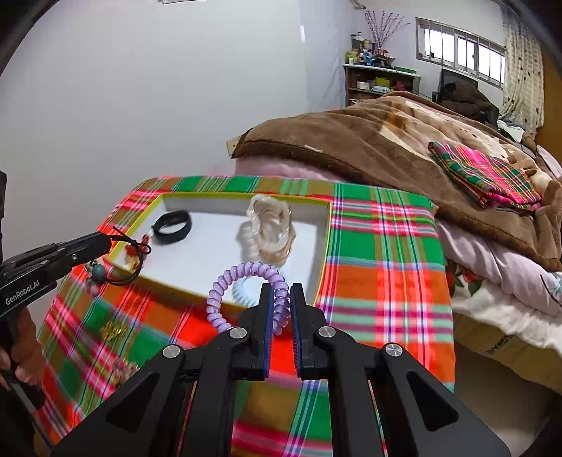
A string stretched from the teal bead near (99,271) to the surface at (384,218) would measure 33 cm.
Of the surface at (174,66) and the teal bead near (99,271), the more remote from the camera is the surface at (174,66).
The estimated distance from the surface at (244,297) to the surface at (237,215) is 13 cm.
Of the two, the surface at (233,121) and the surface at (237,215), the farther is the surface at (233,121).
